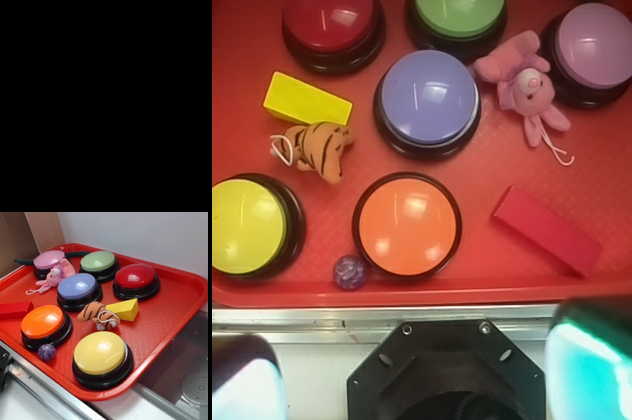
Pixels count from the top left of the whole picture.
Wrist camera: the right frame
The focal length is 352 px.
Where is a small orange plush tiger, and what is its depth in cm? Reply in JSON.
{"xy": [319, 148], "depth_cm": 24.7}
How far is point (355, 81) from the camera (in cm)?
29.4
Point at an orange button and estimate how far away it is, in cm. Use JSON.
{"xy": [409, 224], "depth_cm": 25.6}
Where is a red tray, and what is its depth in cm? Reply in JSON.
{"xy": [626, 182], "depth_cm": 29.6}
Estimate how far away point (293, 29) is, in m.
0.268
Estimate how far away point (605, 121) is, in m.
0.297
